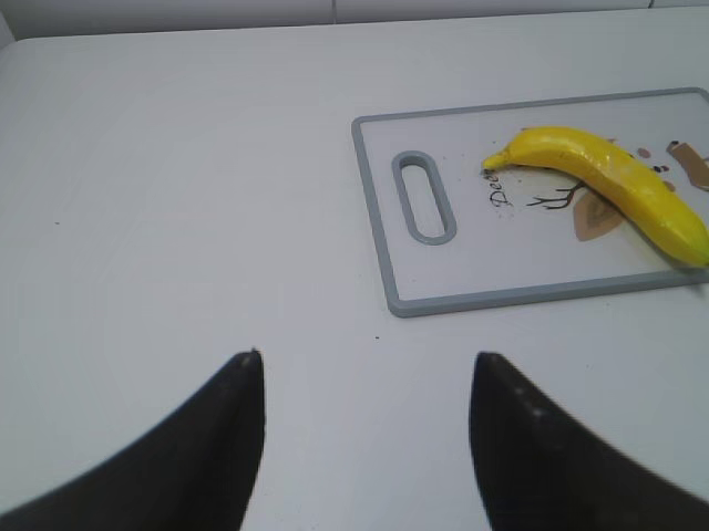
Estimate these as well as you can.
[request] If the hand keeps moving straight where it points, how far until the fingertips are level with the banana?
Options: 7in | 14in | 4in
[reply] 14in
[request] Could you work out how far sideways the hand needs to shift to line up with the banana?
Options: 7in to the left | 7in to the right
[reply] 7in to the right
